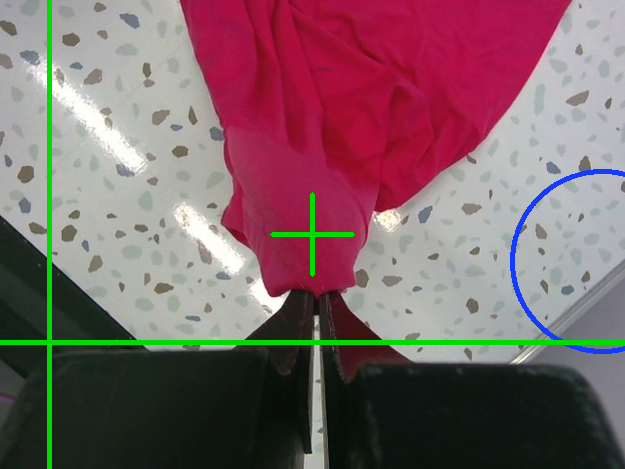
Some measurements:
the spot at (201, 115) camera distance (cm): 39.1
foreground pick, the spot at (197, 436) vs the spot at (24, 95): spot at (197, 436)
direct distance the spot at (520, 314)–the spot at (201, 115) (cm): 42.3
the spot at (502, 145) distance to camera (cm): 42.0
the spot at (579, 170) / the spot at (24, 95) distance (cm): 59.2
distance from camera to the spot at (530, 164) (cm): 42.6
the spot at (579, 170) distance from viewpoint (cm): 43.2
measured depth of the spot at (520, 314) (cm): 45.3
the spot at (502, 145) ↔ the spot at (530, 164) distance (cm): 4.1
